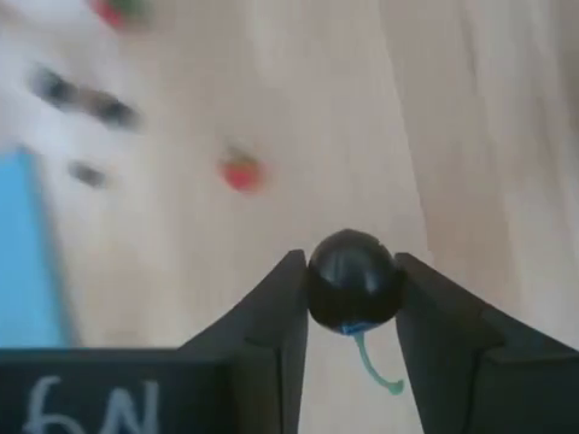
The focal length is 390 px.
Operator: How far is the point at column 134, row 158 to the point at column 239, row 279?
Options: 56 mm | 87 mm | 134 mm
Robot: 134 mm
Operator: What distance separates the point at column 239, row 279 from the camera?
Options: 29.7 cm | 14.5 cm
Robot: 29.7 cm
